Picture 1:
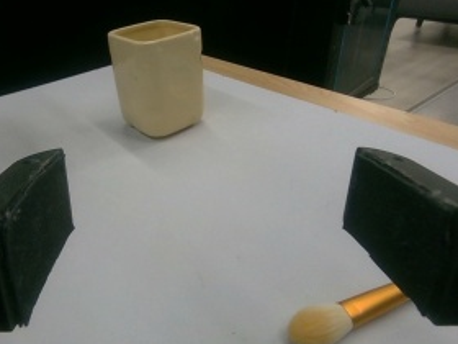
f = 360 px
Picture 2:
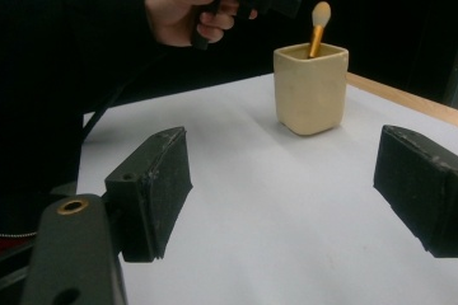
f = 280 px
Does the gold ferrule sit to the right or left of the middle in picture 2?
right
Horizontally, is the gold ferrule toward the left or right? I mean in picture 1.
right
